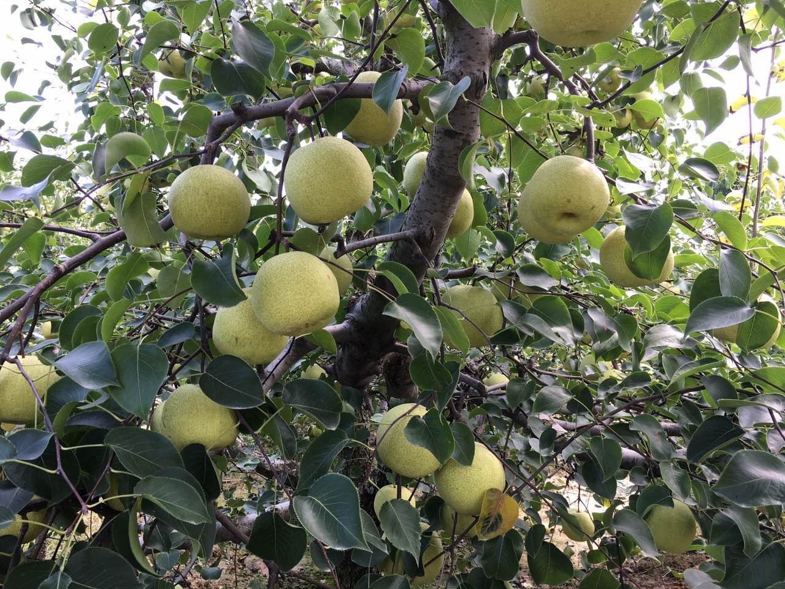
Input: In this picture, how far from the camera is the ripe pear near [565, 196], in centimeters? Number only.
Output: 68
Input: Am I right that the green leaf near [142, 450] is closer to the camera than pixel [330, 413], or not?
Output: Yes.
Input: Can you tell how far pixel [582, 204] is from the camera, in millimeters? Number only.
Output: 681
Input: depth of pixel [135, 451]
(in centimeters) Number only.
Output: 56
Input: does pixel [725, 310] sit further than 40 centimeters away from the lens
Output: Yes.
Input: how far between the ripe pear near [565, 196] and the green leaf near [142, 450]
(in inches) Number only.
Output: 19
